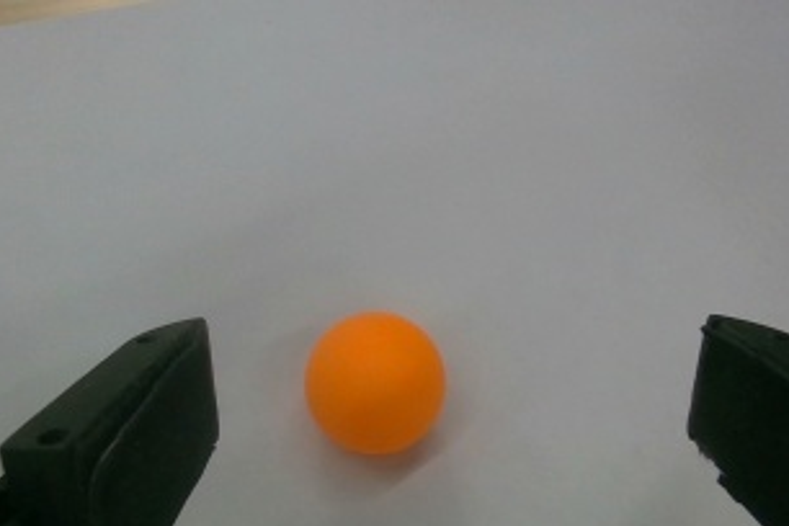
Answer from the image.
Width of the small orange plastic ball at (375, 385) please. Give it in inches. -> 1.5 in
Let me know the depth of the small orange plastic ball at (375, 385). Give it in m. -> 0.146 m
